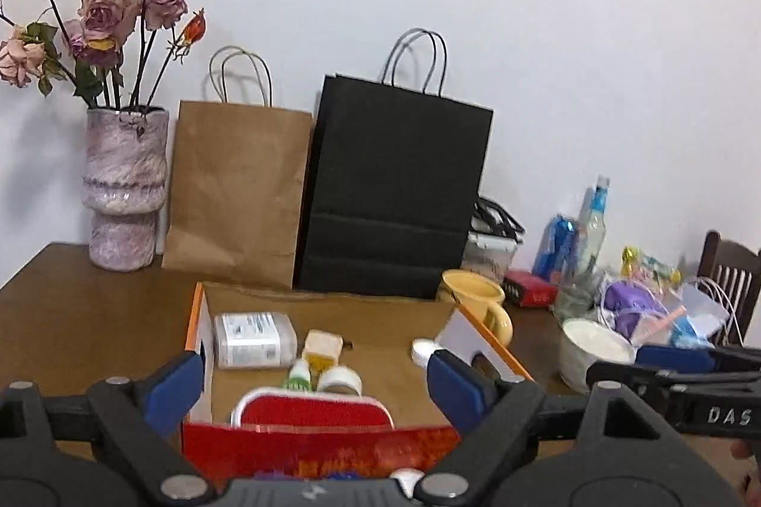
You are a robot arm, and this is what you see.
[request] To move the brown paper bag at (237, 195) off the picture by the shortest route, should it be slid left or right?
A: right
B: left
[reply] B
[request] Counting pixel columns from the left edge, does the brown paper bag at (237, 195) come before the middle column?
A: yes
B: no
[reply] A
